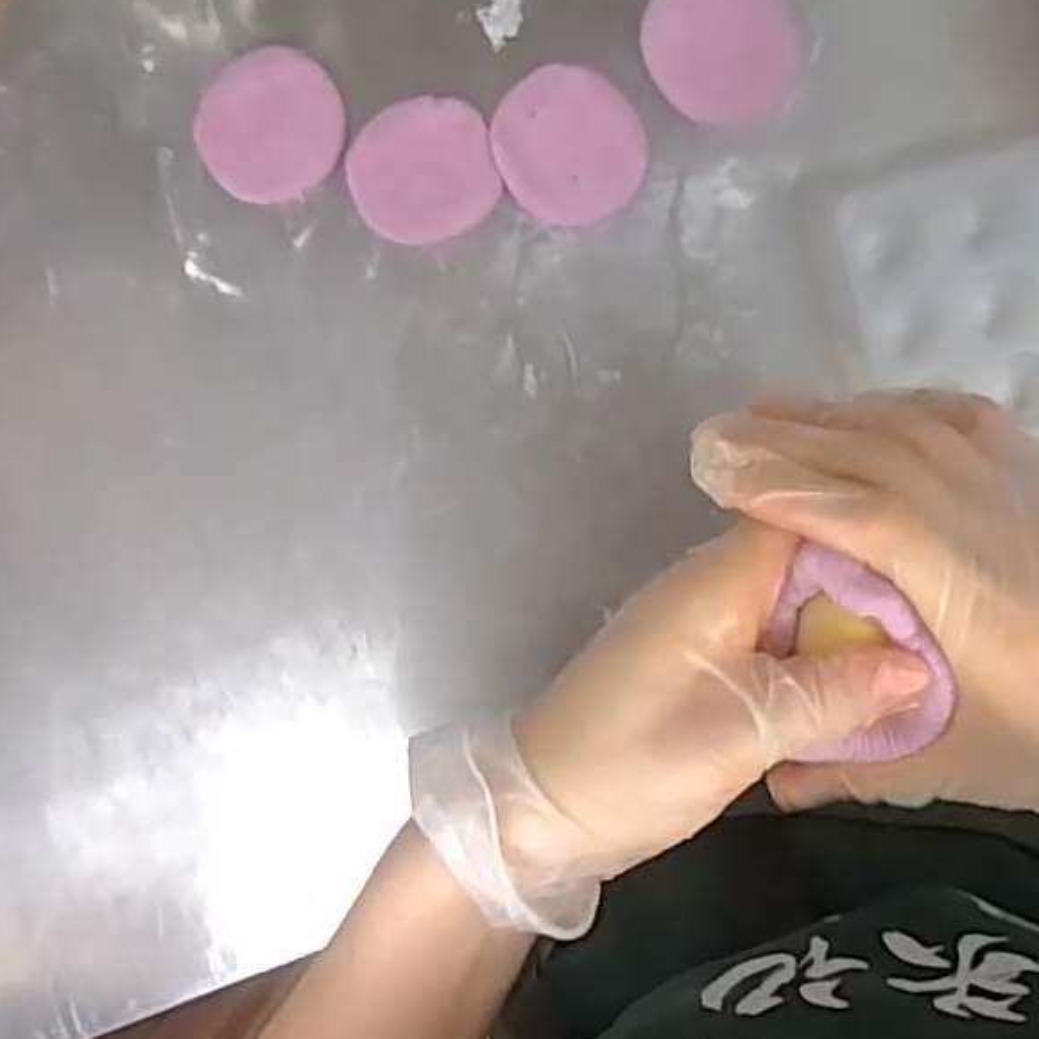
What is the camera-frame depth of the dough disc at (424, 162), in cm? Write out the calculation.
Opposite edges: (344, 177), (502, 178)
True size across the view ≈ 8.6 cm
Apparent size = √((502 - 344)² + (178 - 177)²) = 158 px
Focal length ≈ 1060 px
Depth = focal length · true size / apparent size = 1060 · 8.6 / 158 = 57.7 cm
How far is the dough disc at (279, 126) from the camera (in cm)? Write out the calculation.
Opposite edges: (269, 46), (269, 206)
True size across the view ≈ 8.8 cm
Apparent size = 206 - 46 = 160 px
Depth = focal length · true size / apparent size = 1060 · 8.8 / 160 = 58.3 cm
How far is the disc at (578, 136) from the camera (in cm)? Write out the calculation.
Opposite edges: (566, 64), (566, 227)
True size across the view ≈ 8.9 cm
Apparent size = 227 - 64 = 163 px
Depth = focal length · true size / apparent size = 1060 · 8.9 / 163 = 57.9 cm
